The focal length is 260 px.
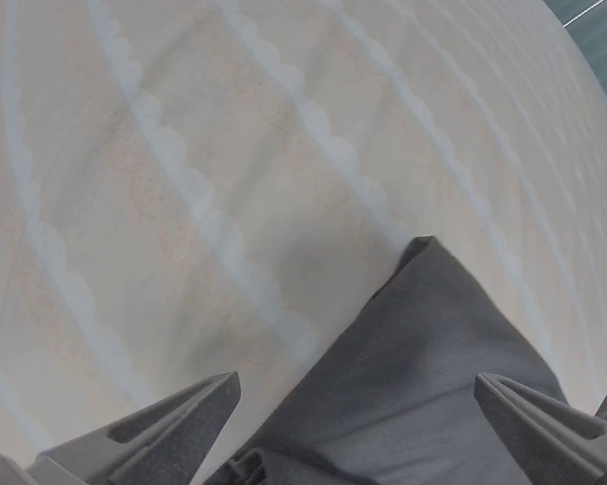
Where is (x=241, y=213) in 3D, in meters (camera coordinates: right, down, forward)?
(-0.031, -0.014, 0.127)

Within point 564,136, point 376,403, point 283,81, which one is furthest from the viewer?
point 564,136

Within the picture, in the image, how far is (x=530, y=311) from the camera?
0.16 meters

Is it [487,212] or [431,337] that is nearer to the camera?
[431,337]

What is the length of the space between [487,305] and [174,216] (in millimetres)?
190

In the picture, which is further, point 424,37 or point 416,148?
point 424,37

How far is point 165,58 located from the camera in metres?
0.13

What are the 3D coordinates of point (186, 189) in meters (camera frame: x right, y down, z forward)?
(-0.058, -0.026, 0.123)

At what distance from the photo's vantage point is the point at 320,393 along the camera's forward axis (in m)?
0.12

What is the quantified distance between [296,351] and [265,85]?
0.486 feet

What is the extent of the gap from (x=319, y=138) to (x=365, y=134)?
3.0 centimetres

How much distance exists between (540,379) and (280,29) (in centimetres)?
33.6

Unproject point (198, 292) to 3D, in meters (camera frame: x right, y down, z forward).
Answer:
(-0.050, 0.023, 0.117)

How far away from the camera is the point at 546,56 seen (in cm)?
27.4

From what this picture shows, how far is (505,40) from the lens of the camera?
0.23 meters

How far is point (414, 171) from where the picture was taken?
5.99 inches

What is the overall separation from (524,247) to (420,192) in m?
0.12

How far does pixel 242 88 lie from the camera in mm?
137

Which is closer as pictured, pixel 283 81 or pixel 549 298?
pixel 283 81

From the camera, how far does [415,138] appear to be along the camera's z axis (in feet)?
0.52

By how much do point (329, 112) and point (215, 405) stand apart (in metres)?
0.16

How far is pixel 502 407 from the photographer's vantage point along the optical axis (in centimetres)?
5.7

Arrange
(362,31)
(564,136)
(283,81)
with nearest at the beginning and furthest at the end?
(283,81)
(362,31)
(564,136)
